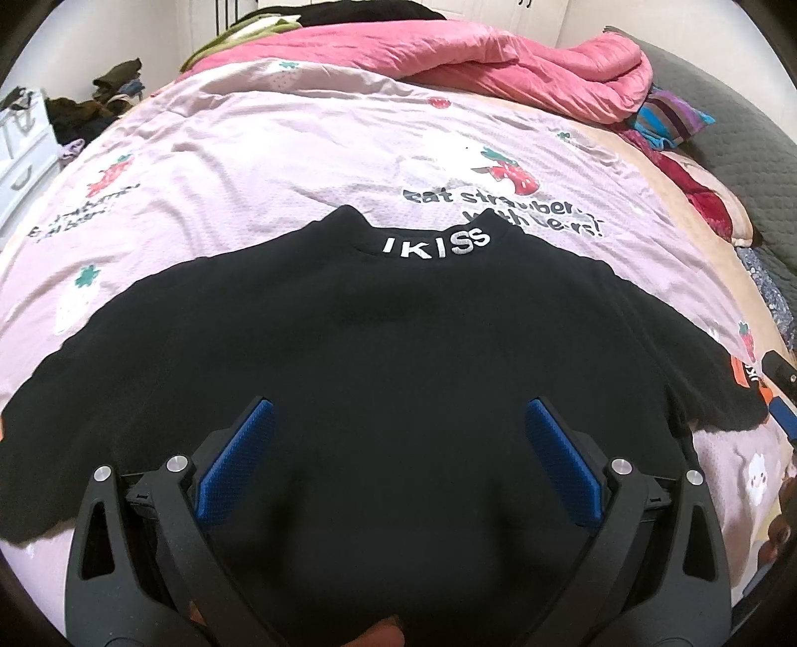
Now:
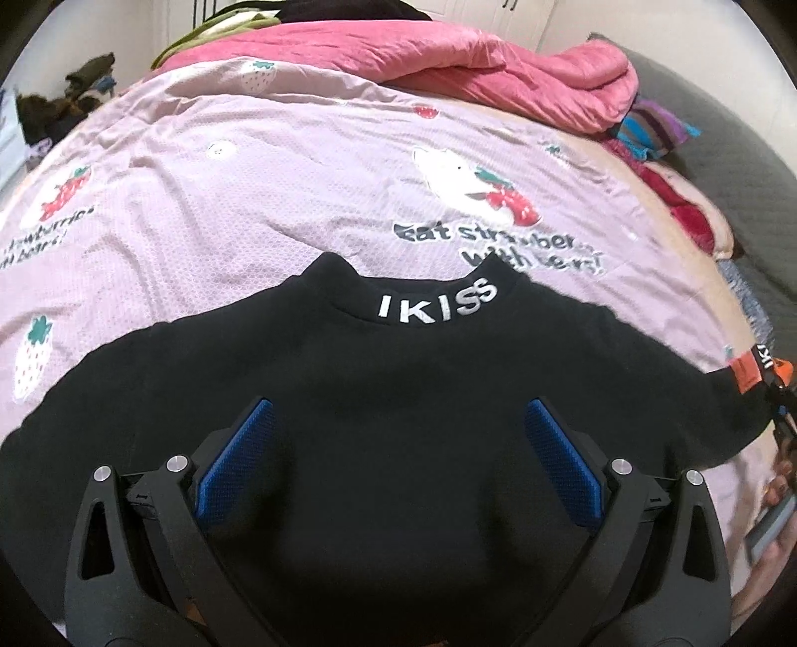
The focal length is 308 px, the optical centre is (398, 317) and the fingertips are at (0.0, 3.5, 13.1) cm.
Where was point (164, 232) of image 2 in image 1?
[207, 196]
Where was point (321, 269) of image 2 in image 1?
[336, 216]
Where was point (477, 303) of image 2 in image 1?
[470, 245]
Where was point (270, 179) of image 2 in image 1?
[297, 157]
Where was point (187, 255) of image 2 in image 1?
[226, 212]
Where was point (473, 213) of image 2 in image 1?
[475, 182]
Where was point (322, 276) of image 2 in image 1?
[337, 221]
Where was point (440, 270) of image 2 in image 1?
[441, 224]
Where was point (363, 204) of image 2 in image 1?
[377, 175]
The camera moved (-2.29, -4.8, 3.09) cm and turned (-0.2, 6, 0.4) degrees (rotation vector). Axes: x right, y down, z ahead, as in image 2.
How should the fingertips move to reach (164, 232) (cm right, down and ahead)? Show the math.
In image 1: (207, 196)
Lens distortion: too large to triangulate
Depth by eye ≈ 18.8 cm
Right of the camera ≈ -18.9 cm
Down from the camera ≈ -6.8 cm
Offset = (right, down, depth) - fingertips = (-18.9, -6.8, 18.8) - (0.0, 3.5, 13.1) = (-18.9, -10.3, 5.7) cm
Between the fingers? no
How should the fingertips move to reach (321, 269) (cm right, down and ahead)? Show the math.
In image 1: (336, 216)
Lens distortion: too large to triangulate
Depth by eye ≈ 19.2 cm
Right of the camera ≈ -5.0 cm
Down from the camera ≈ -3.0 cm
Offset = (right, down, depth) - fingertips = (-5.0, -3.0, 19.2) - (0.0, 3.5, 13.1) = (-5.0, -6.5, 6.1) cm
Between the fingers? no
